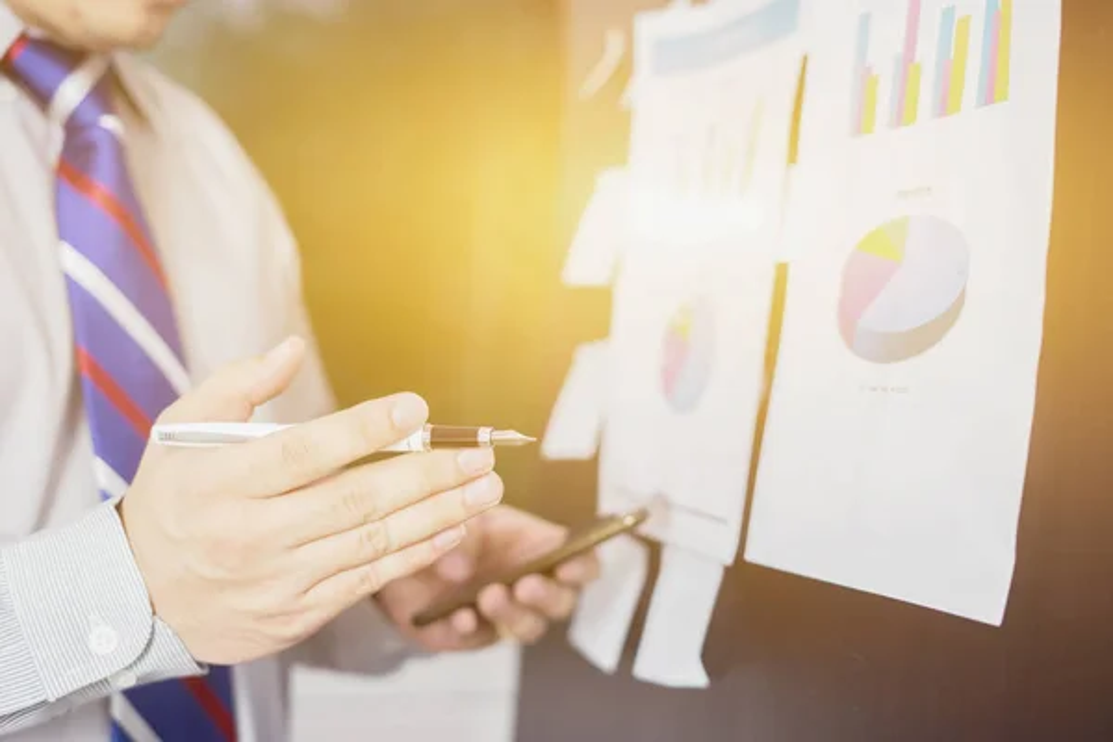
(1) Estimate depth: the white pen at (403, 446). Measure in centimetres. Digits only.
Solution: 49.1
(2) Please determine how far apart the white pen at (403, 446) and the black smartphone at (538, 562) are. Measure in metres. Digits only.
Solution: 0.132
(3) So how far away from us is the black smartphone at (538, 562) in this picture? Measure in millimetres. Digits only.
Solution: 602
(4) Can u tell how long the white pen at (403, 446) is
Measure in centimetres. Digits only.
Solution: 13.5
